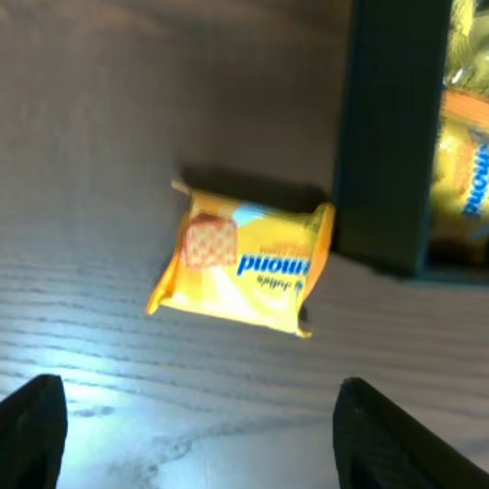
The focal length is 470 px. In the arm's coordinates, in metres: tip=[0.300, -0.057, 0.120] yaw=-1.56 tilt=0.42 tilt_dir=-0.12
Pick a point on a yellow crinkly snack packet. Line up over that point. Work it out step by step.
Yellow crinkly snack packet: pixel (243, 271)
Going straight down, the gripper lands at: (180, 303)
Gap right in the picture ≈ 0.026 m
Gap up in the picture ≈ 0.014 m
Picture right, in the arm's axes = (cos(yaw), sin(yaw)) = (cos(-1.56), sin(-1.56)) = (0.011, -1.000)
Picture up, in the arm's axes = (-sin(yaw), cos(yaw)) = (1.000, 0.011)
Move = gap right × picture right + gap up × picture up = 0.026 × (0.011, -1.000) + 0.014 × (1.000, 0.011) = (0.014, -0.026) m
Target = tip + move = (0.300, -0.057) + (0.014, -0.026) = (0.314, -0.083) m
Length of the move = √(0.014² + (-0.026)²) = 0.030 m
Already lined up (within 0.02 m)? 0.030 ≥ 0.02, so no
